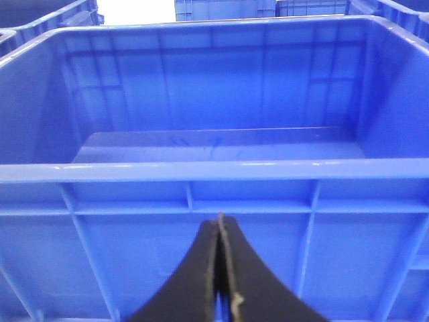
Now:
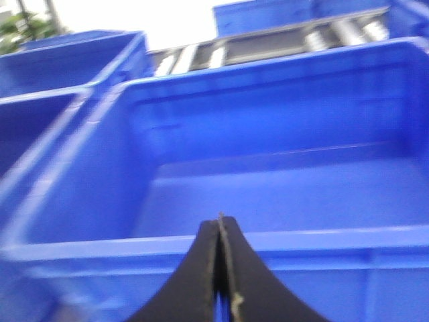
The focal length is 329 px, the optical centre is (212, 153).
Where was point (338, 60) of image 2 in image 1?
[295, 31]
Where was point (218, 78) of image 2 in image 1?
[167, 35]
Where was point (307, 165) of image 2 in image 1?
[254, 143]
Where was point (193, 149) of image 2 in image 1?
[134, 116]
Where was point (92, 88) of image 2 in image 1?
[19, 31]
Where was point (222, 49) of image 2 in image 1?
hidden
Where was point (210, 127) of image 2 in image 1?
[154, 92]
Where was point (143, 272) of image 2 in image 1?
[34, 214]
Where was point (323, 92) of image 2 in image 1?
[277, 65]
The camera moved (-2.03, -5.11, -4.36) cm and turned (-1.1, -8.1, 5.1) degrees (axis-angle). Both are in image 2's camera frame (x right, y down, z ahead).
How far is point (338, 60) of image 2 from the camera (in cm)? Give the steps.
In image 1: (295, 31)
Lens distortion: small
Corrected for the turn = (295, 31) rotated by (1.1, 8.1, -5.1) degrees = (335, 9)
Parallax in y = 9 − 60 = -51 px
Pixels from centre = 9 − 153 = -144 px
Depth = (focal length × move down − pixels from centre × move ahead) ÷ parallax = (329 × (-5.11) − (-144) × (-4.36)) ÷ (-51) = (-1681.19 − 627.84) ÷ (-51) = -2309.03 ÷ (-51) = 45.3 cm
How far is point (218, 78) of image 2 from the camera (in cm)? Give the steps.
In image 1: (167, 35)
Lens distortion: small
Corrected for the turn = (167, 35) rotated by (1.1, 8.1, -5.1) degrees = (203, 32)
Parallax in y = 32 − 78 = -46 px
Pixels from centre = 32 − 153 = -121 px
Depth = (focal length × move down − pixels from centre × move ahead) ÷ parallax = (329 × (-5.11) − (-121) × (-4.36)) ÷ (-46) = (-1681.19 − 527.56) ÷ (-46) = -2208.75 ÷ (-46) = 48.0 cm
